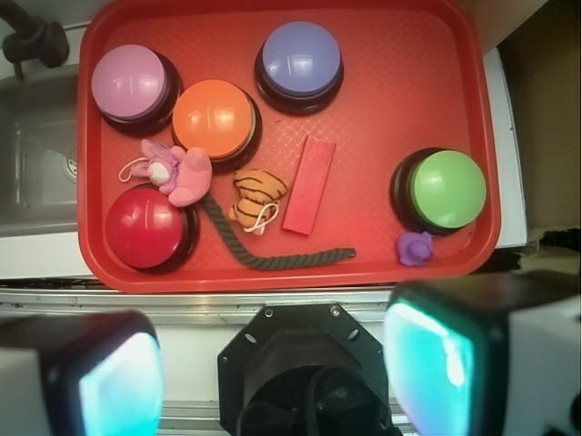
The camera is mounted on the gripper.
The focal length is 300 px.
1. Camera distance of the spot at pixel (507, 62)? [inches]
12.1 inches
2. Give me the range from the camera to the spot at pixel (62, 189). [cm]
28.6 centimeters
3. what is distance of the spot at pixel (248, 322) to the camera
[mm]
265 millimeters
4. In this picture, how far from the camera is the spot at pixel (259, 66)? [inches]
10.7 inches
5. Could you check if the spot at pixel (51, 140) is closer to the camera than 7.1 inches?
No
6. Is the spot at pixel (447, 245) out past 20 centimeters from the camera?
Yes
